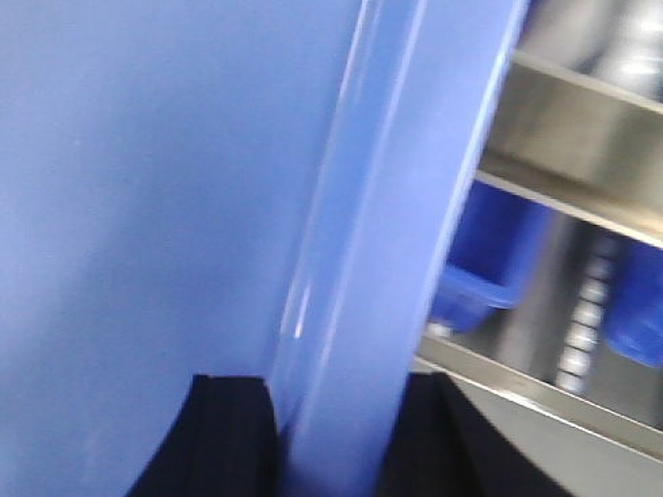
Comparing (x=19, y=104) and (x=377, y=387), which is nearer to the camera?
(x=377, y=387)

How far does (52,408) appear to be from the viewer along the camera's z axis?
0.496 feet

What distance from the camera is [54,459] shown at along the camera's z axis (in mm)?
152

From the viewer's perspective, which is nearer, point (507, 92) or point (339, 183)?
point (339, 183)

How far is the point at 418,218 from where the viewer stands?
0.101 metres

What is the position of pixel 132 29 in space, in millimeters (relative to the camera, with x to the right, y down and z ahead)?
(-44, -49, 149)

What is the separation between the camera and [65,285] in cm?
15.0

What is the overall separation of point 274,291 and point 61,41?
74 mm

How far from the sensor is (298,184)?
5.78 inches

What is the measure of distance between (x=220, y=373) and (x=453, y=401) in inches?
2.61

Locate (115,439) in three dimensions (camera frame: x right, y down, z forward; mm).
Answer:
(-49, 43, 152)

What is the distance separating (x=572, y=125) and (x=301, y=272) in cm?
18.2

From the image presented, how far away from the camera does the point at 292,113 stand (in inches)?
5.79

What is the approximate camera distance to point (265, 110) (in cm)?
14.8

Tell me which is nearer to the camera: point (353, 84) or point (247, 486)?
point (247, 486)

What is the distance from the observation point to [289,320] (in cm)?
14.3
